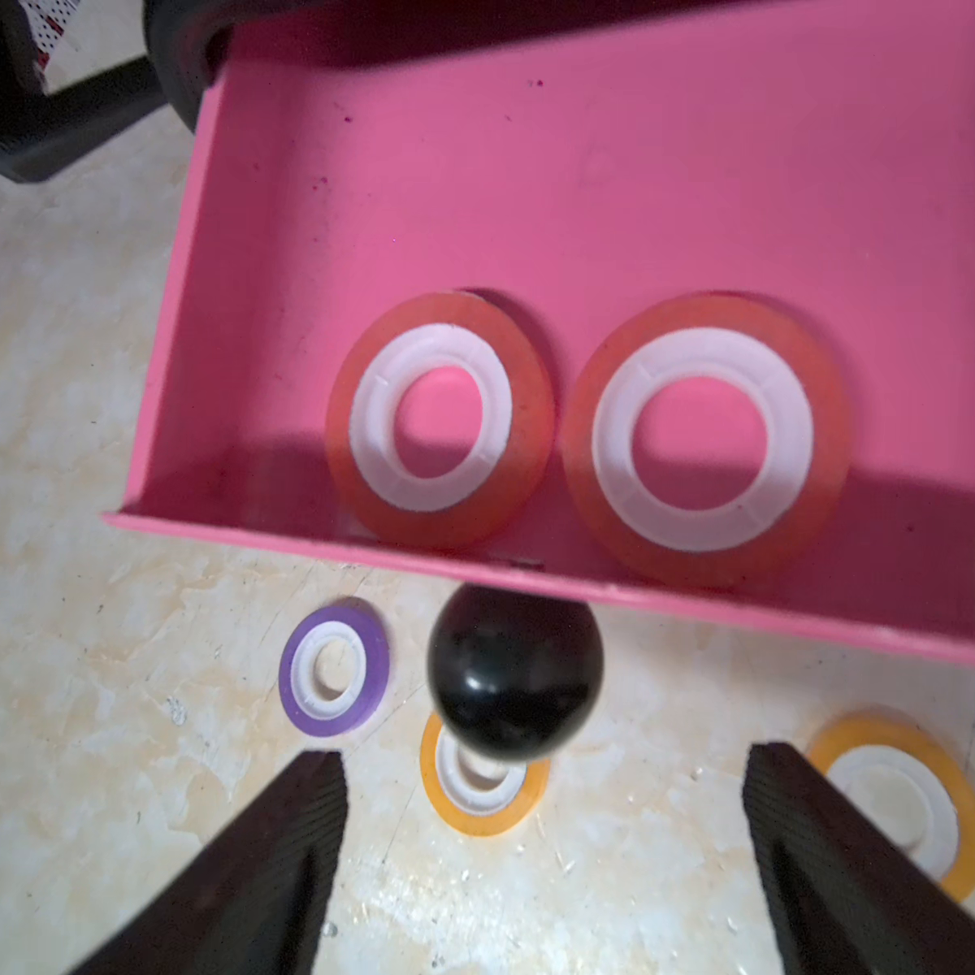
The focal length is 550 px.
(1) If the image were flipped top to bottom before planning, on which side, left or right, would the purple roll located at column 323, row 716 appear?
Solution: left
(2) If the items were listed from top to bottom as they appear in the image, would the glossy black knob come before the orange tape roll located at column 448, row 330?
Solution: no
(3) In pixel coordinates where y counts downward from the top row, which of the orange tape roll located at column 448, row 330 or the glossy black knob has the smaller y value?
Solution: the orange tape roll
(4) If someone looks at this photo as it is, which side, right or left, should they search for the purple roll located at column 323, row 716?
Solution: left
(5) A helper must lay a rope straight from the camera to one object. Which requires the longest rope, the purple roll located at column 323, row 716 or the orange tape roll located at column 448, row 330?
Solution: the purple roll
